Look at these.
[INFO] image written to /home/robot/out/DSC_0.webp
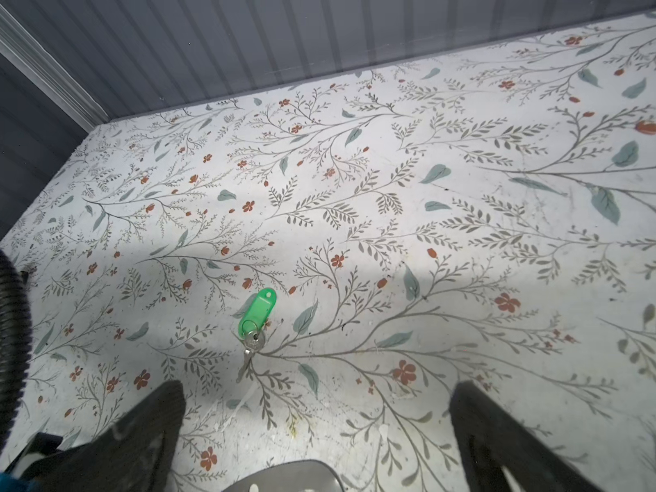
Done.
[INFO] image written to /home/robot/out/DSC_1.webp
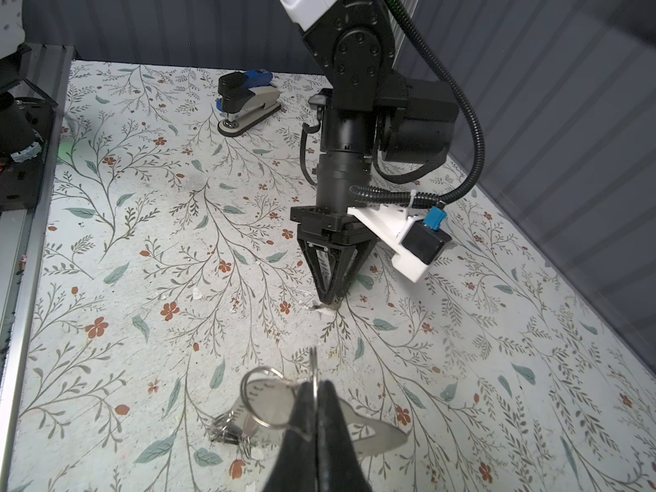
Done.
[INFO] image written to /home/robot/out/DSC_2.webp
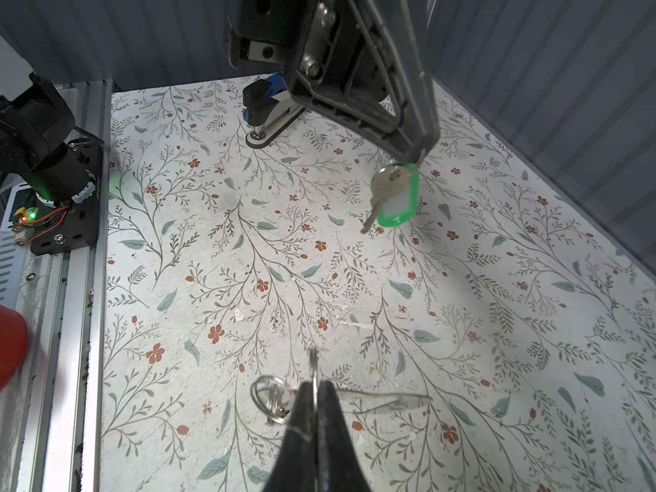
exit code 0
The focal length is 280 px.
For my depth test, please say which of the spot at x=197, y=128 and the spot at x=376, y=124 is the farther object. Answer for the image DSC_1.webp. The spot at x=197, y=128.
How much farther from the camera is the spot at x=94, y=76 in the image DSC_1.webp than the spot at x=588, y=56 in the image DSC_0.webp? 17.1 centimetres.
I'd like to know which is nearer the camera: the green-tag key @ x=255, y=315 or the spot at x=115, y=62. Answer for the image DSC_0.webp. The green-tag key @ x=255, y=315.
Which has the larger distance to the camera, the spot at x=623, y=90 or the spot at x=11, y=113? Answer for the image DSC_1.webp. The spot at x=623, y=90.
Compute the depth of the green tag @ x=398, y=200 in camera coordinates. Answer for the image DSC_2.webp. Around 12.5 centimetres.
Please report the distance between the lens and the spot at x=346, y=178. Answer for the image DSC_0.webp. Around 31.9 centimetres.
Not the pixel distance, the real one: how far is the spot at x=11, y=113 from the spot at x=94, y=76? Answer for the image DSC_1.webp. Around 23.0 centimetres.
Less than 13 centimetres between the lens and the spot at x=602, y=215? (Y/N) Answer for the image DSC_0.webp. N.
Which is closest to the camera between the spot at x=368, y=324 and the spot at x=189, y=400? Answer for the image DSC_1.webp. The spot at x=189, y=400.
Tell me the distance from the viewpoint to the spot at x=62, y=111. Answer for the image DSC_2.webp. Around 31.3 centimetres.
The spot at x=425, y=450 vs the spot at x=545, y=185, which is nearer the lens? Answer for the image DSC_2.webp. The spot at x=425, y=450.
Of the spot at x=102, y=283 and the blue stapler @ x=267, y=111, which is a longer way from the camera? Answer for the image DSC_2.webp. The blue stapler @ x=267, y=111.
